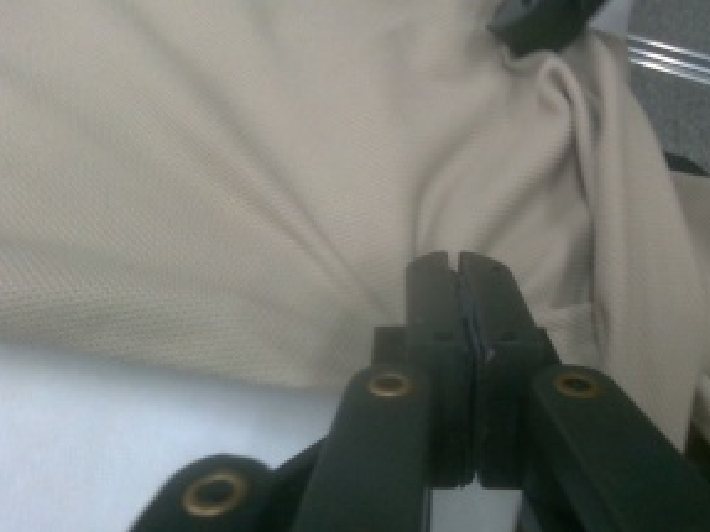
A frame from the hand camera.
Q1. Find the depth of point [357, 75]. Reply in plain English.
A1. Approximately 0.140 metres.

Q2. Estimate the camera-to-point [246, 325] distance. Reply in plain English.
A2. It's 0.104 metres away.

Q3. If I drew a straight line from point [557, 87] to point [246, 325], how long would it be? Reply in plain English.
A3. About 0.096 metres apart.

